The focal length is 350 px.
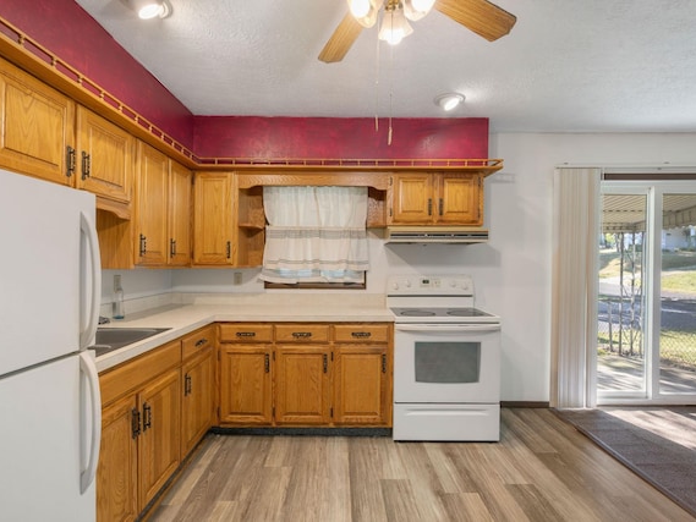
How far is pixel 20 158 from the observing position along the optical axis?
4.12ft

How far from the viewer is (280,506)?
1879 millimetres

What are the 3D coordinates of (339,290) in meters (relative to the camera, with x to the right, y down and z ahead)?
(-0.08, 0.27, 3.17)

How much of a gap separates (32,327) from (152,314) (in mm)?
1753

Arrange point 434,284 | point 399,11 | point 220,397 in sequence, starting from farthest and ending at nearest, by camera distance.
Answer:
1. point 434,284
2. point 220,397
3. point 399,11

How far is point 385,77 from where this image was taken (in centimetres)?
230

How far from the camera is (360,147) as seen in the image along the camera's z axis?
297cm

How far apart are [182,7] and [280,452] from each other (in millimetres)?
2664

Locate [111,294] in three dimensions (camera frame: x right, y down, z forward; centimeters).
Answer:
(-158, 22, 229)

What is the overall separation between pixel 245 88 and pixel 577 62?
214cm

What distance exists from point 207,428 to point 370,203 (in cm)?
221

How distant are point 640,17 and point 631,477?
8.54 ft

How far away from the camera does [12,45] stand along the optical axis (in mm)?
1152

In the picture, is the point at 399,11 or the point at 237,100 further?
the point at 237,100

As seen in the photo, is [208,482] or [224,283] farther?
[224,283]

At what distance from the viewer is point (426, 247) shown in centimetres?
319

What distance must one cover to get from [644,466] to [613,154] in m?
2.55

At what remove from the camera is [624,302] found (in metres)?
3.38

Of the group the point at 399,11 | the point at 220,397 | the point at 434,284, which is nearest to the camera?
the point at 399,11

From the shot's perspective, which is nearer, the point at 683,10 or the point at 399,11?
the point at 399,11

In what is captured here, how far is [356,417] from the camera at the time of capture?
102 inches

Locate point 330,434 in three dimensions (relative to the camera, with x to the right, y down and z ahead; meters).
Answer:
(-0.13, 1.30, 2.62)

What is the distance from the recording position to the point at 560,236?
3.18 metres
